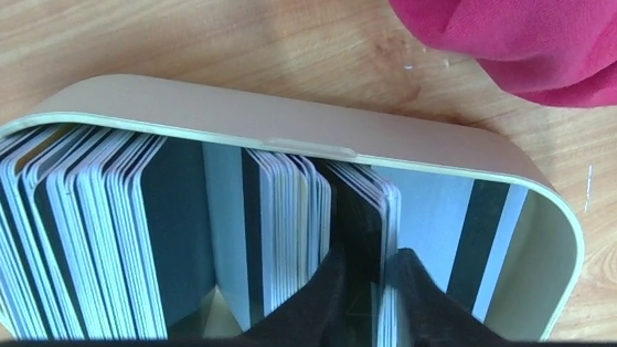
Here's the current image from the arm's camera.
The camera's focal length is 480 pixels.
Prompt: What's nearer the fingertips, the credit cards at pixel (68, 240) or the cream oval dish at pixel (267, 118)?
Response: the cream oval dish

